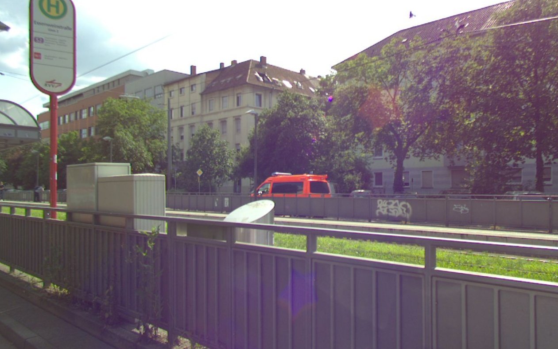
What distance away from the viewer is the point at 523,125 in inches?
836

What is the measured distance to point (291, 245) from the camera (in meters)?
11.2

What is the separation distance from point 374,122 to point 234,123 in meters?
37.3

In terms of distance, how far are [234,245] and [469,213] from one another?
23.3 ft

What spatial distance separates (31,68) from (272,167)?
100ft

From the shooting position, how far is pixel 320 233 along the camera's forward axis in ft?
45.9

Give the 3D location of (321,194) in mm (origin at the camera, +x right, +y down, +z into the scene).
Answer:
(1900, 871, 19476)

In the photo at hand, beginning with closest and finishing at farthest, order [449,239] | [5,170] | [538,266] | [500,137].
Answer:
[538,266], [449,239], [500,137], [5,170]

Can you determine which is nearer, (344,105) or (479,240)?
(479,240)

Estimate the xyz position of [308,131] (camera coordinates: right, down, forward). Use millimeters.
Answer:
(2282, -3141, 33225)

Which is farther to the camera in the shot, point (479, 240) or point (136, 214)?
point (479, 240)

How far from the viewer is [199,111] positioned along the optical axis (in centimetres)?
6685

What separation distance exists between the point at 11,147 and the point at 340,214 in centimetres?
1069

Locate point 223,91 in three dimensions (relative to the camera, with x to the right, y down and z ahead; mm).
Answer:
(-7901, -11528, 63528)

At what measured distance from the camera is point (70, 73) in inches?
235

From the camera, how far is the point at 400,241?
11.9 meters

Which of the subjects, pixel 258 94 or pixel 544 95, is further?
pixel 258 94

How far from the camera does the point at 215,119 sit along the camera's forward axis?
211ft

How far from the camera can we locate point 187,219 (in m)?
3.16

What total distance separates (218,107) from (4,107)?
54.8m

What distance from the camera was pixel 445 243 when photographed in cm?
1101

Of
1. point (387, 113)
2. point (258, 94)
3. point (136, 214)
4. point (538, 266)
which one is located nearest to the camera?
point (136, 214)

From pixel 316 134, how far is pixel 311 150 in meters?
2.80
